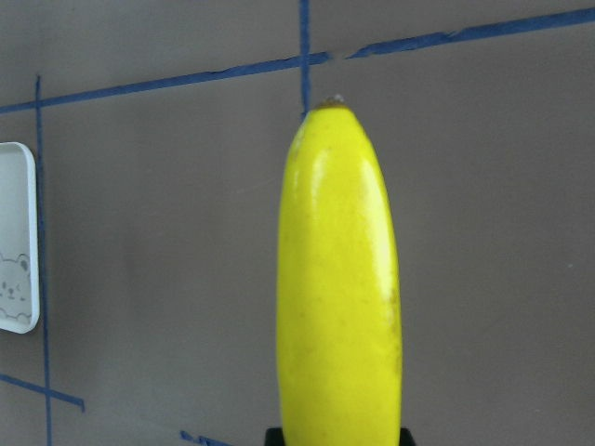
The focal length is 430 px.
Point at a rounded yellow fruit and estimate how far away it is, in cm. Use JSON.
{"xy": [339, 350], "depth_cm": 11.3}
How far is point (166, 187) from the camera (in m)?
0.485
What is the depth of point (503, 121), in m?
0.331
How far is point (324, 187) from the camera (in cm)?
11.9
